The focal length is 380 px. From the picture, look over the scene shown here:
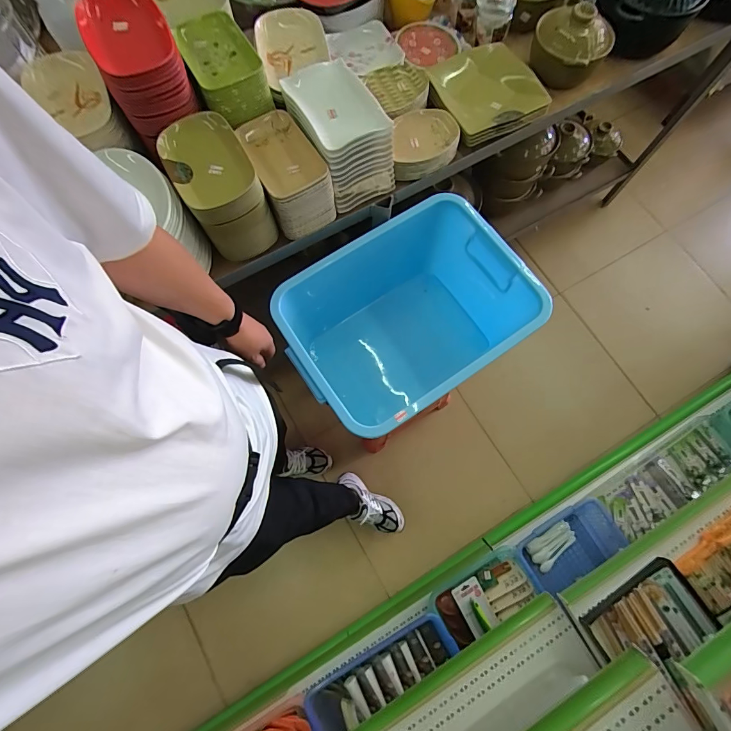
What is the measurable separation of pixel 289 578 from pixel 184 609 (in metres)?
0.357

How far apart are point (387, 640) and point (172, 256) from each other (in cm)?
109.3

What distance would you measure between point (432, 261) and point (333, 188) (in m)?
0.336

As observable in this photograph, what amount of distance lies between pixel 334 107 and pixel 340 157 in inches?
4.28

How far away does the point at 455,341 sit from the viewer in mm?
1011

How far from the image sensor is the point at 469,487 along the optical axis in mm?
1331

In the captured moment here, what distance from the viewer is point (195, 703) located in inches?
44.11

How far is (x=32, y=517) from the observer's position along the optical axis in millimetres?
212

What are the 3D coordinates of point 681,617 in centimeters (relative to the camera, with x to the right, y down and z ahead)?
(61.1, 48.7, 71.6)

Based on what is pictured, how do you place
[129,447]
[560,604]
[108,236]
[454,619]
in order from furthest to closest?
[454,619] > [560,604] > [108,236] > [129,447]

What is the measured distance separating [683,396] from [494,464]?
748mm

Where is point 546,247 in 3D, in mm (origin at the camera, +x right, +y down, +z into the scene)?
(708, -460, 1488)

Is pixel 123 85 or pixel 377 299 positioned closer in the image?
pixel 123 85

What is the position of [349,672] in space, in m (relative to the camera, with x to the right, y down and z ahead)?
(-0.042, 0.815, 0.990)

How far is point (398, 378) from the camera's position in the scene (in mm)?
1071

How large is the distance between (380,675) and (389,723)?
0.805 feet

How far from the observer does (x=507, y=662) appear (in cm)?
76.4

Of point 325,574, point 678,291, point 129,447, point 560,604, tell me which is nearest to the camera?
point 129,447

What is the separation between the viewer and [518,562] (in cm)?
107.1

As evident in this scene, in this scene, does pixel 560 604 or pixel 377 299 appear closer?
pixel 560 604

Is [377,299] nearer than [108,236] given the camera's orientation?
No

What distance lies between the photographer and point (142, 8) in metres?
0.641

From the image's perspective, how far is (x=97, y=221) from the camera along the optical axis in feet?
1.056
